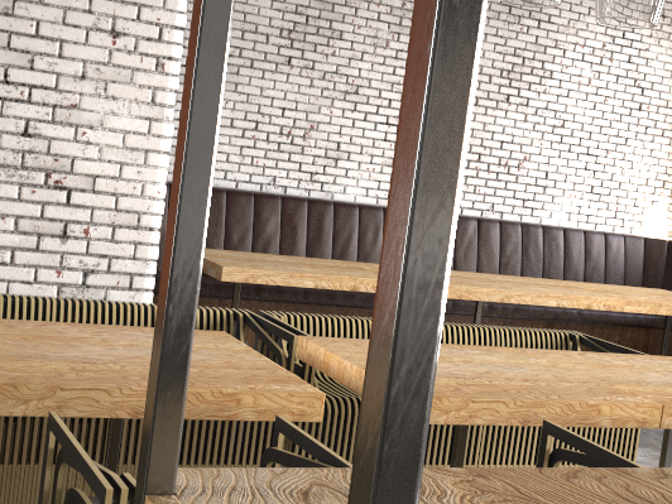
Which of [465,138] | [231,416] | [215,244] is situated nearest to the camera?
[465,138]

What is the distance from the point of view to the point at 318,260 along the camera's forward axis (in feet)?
25.4

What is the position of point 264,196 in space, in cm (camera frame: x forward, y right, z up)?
(850, -54, 42)

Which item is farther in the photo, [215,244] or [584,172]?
[584,172]

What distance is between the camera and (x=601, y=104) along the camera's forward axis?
10164mm

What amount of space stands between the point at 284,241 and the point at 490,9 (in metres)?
2.85

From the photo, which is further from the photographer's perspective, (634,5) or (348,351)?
(348,351)

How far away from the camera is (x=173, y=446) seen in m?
1.34

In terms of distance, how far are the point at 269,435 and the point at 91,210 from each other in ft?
4.09

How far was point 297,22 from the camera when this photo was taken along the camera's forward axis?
8.91 meters

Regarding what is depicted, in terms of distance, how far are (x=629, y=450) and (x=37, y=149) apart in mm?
3093

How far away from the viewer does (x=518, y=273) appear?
9389 mm

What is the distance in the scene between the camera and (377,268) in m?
7.73

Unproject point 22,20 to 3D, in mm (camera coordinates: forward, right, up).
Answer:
(4675, -1296, 956)

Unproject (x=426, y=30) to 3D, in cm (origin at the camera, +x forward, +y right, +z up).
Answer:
(78, 6, 15)

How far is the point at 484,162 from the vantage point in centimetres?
976

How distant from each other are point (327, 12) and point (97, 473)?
699 centimetres

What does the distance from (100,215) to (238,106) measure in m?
4.02

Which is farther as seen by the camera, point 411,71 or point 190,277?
point 190,277

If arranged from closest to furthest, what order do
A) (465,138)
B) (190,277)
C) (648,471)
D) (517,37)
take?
1. (465,138)
2. (190,277)
3. (648,471)
4. (517,37)

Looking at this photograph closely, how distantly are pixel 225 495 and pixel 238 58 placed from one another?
25.0ft

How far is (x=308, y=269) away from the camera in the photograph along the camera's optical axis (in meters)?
7.04

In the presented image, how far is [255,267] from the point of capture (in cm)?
678
